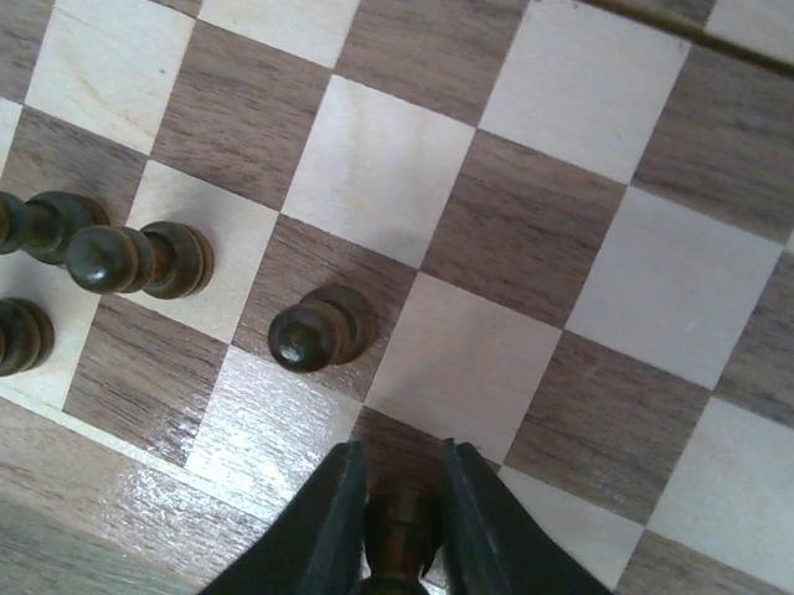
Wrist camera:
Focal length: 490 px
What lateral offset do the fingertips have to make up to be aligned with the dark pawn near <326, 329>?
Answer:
Left 1.2 cm.
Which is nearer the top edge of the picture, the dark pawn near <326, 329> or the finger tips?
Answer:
The dark pawn near <326, 329>.
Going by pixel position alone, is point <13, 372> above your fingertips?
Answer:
Yes.
